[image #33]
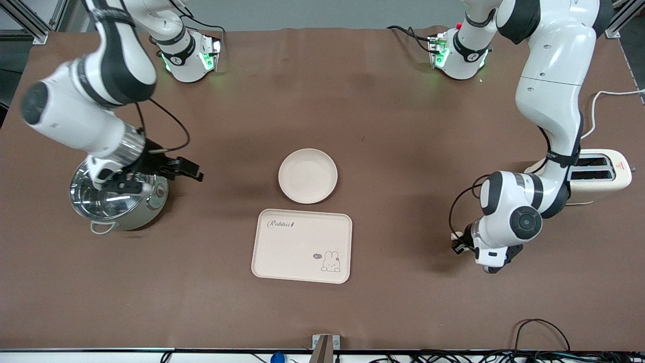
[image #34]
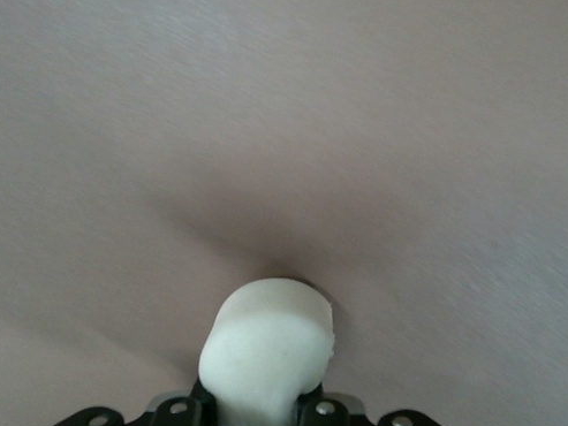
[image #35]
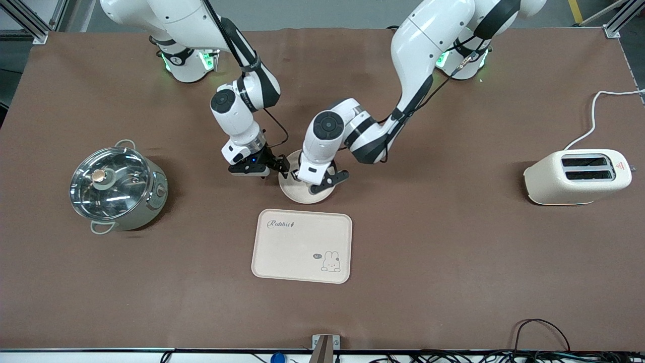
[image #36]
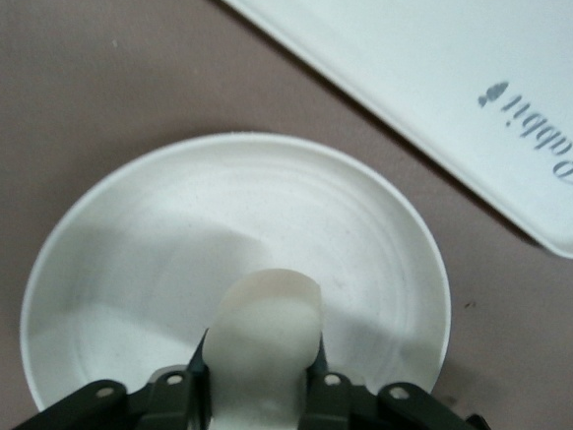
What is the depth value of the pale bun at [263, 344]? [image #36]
Looks like 12.2cm.

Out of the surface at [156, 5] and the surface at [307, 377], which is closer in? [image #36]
The surface at [307, 377], by the look of it.

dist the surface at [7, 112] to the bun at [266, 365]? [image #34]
Close to 11.3cm.

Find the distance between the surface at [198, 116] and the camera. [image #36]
About 16.8cm from the camera.

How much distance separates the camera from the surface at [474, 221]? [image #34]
It's about 14.2cm away.

